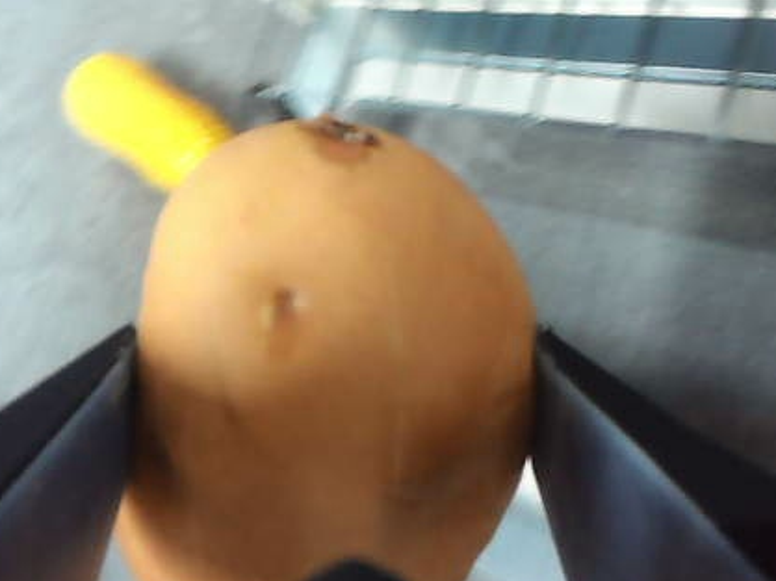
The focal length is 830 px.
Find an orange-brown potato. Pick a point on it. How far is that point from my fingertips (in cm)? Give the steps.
Where the fingertips would meet: pixel (342, 346), depth ≈ 13.4 cm
Orange-brown potato: pixel (338, 316), depth ≈ 10.1 cm
Forward = object depth - fingertip depth = 10.1 - 13.4 = -3.3 cm
Right of the fingertips ≈ 0.0 cm
Down from the fingertips ≈ -1.0 cm
Distance = √(forward² + right² + down²) = √((-3.3)² + 0.0² + (-1.0)²) = 3.4 cm
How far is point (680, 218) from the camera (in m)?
0.269
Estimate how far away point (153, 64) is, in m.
0.480
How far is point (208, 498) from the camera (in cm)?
10.5
